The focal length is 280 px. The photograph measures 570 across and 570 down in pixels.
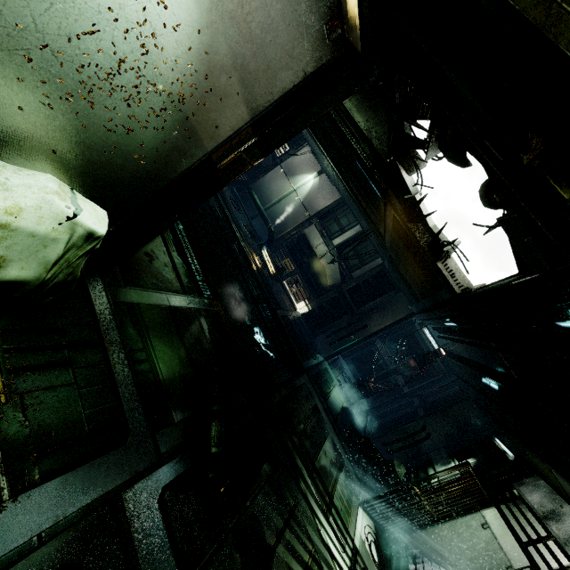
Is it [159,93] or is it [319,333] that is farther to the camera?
[319,333]

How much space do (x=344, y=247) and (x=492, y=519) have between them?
395 inches

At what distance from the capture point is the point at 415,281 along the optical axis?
7809 mm

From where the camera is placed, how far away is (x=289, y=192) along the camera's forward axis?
1425 centimetres

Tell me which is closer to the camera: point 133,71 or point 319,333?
point 133,71

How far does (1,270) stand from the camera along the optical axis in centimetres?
171

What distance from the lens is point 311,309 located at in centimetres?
1296

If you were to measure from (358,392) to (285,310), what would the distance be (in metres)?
5.40

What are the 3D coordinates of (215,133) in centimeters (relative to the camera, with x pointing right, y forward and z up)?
(-59, 244, 130)

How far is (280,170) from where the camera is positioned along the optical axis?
574 inches

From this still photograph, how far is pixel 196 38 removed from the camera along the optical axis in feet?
5.82

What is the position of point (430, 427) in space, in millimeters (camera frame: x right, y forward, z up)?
(5660, 11078, -5522)

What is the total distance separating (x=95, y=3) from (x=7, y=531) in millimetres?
2810

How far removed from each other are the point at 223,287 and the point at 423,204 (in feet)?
21.8

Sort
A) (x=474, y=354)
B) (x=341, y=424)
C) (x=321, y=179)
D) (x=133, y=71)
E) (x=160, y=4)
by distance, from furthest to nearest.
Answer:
(x=321, y=179) > (x=474, y=354) > (x=341, y=424) > (x=133, y=71) > (x=160, y=4)

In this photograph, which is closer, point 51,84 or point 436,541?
point 51,84

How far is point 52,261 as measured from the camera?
1.90m

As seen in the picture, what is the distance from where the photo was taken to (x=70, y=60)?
159 centimetres

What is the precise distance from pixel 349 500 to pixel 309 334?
6294mm

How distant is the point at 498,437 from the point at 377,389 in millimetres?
6112

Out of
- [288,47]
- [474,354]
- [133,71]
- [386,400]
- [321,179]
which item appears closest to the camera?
[133,71]

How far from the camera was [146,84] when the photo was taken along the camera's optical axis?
1870mm

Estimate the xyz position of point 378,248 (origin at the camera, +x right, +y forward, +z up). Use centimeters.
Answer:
(382, 1170, 148)
